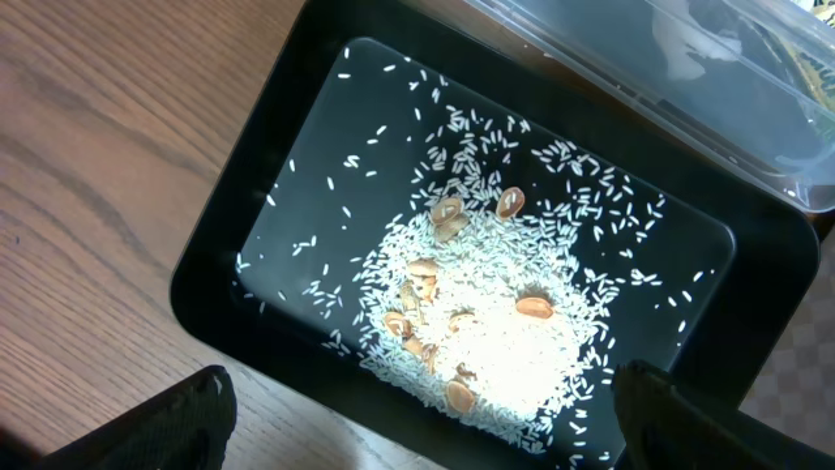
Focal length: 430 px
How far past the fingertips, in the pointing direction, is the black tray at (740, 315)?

About 10.9 centimetres.

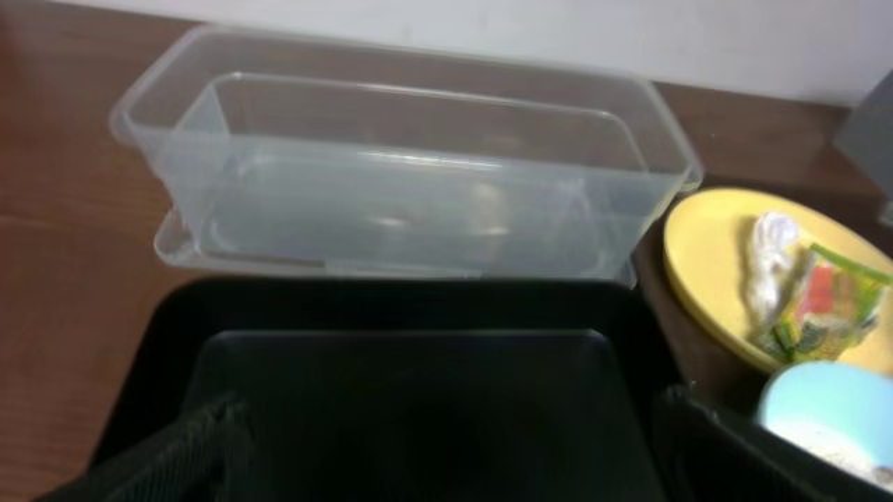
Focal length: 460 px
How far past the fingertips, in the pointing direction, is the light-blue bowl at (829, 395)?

About 12.0 centimetres.

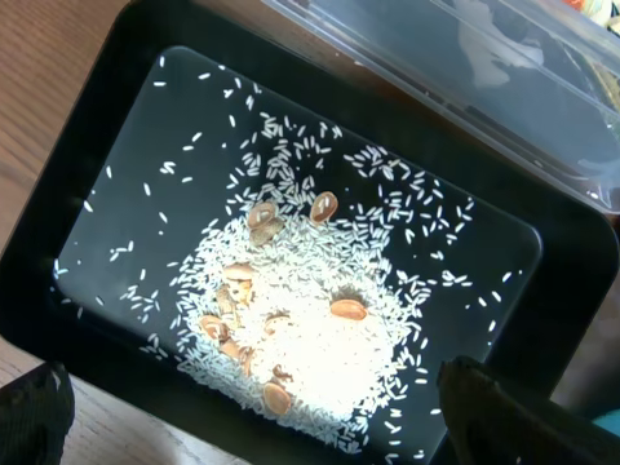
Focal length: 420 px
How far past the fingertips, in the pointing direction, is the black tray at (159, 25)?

About 17.5 centimetres.

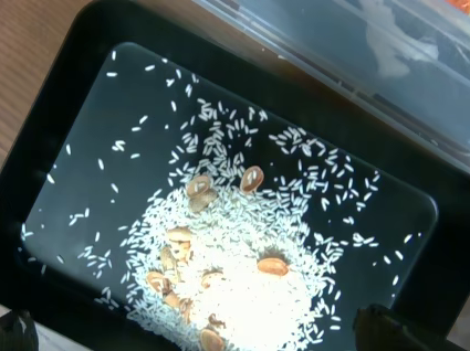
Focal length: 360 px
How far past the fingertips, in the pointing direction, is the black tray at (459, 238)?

About 11.9 centimetres.

